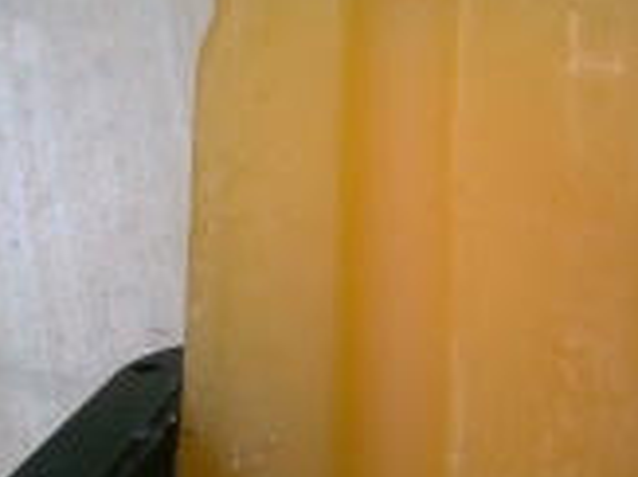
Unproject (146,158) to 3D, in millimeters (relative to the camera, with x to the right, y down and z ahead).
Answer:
(-39, -18, 209)

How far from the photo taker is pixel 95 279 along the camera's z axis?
204mm

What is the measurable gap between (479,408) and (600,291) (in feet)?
0.049

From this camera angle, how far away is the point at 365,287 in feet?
0.255

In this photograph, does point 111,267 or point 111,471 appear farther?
point 111,267

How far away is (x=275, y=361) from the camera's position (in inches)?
3.03

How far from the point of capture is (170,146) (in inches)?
8.21

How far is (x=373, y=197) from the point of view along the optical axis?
7.9cm

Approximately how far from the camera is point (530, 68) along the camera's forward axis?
77 mm

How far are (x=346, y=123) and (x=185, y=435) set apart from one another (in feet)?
0.106

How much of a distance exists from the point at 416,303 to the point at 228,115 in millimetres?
25

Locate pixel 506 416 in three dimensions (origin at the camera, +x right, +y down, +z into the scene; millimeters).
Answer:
(16, 16, 72)

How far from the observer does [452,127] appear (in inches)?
3.06

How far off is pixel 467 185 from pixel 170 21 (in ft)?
0.502

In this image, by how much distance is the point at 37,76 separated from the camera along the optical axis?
21.5 centimetres

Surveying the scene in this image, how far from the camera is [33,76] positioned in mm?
215

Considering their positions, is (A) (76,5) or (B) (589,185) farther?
(A) (76,5)

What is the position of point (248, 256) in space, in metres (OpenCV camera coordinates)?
(-0.006, 0.002, 0.079)

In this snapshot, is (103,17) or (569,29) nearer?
(569,29)

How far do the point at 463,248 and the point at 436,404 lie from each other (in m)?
0.014
